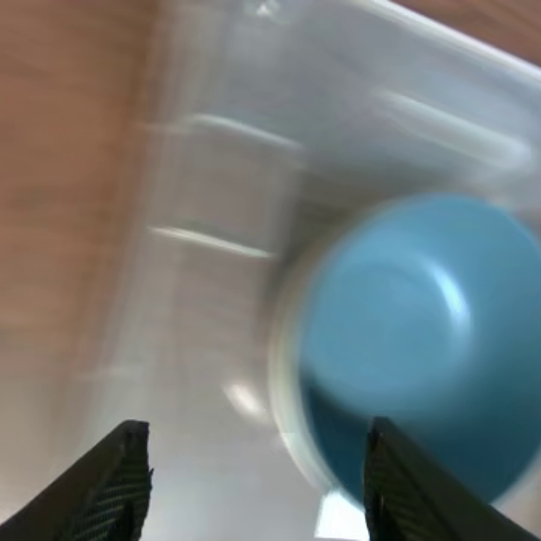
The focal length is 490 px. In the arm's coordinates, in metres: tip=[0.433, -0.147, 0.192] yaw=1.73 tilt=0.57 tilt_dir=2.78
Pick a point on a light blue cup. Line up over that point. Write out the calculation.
Light blue cup: pixel (438, 320)
Spot straight below the gripper: (138, 338)
Offset right in the image: about 0.181 m
Offset up in the image: about 0.011 m
Image right, in the arm's axes = (cos(yaw), sin(yaw)) = (cos(1.73), sin(1.73)) = (-0.159, 0.987)
Image up, in the arm's axes = (-sin(yaw), cos(yaw)) = (-0.987, -0.159)
Move = offset right * image right + offset up * image up = 0.181 * (-0.159, 0.987) + 0.011 * (-0.987, -0.159) = (-0.040, 0.177) m
Goal = tip + move = (0.433, -0.147) + (-0.040, 0.177) = (0.393, 0.030) m
Length of the move = sqrt((-0.040)^2 + 0.177^2) = 0.181 m
Lined up already (within 0.02 m)? 0.181 >= 0.02, so no
